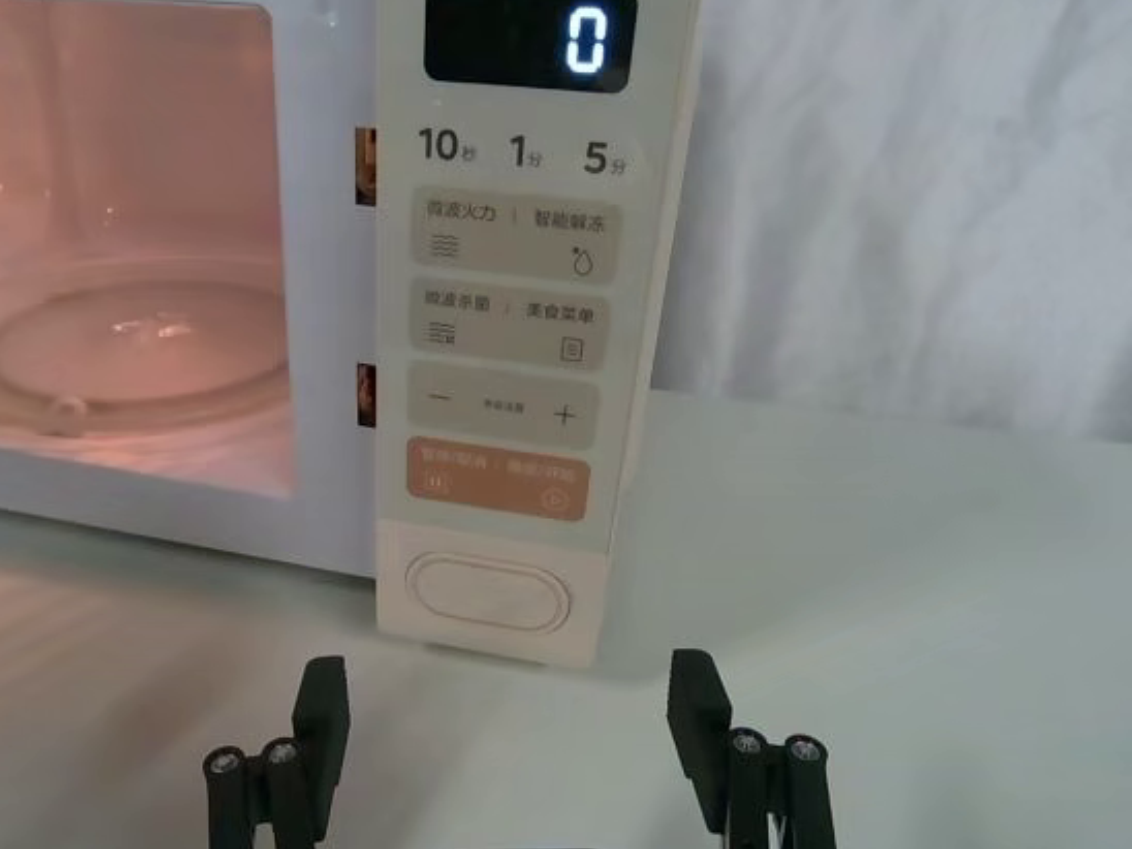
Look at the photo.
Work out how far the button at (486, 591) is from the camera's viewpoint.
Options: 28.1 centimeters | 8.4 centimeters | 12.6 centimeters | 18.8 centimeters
28.1 centimeters
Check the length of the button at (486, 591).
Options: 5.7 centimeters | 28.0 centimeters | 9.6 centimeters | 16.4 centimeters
5.7 centimeters
